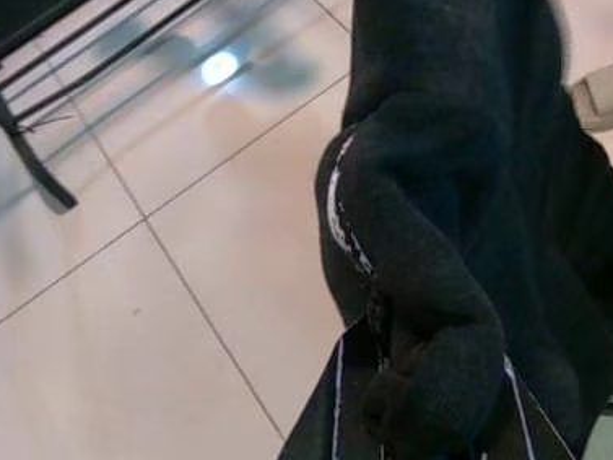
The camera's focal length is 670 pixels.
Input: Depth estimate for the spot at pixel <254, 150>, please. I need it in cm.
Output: about 115.7 centimeters
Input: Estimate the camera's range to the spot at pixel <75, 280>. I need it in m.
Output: about 1.126 meters
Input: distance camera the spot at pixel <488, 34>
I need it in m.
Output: about 0.107 meters
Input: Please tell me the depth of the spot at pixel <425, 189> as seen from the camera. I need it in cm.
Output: about 9.5 centimeters
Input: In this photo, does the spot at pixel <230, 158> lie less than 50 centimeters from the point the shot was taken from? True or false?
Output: false
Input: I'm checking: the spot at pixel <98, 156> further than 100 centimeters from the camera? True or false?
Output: true
